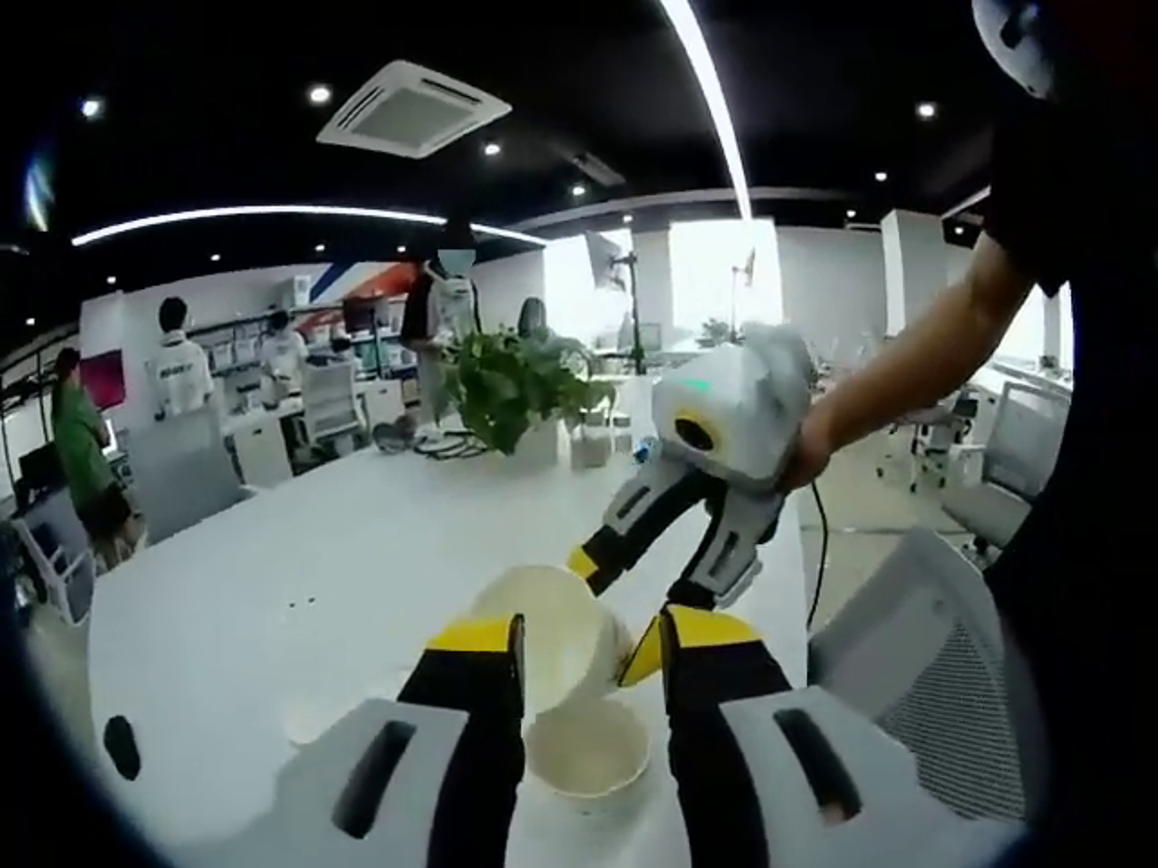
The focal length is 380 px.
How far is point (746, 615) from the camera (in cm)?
37.6
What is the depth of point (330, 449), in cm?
250.4
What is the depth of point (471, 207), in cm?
438.8
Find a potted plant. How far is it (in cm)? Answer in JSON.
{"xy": [498, 380], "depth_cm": 73.9}
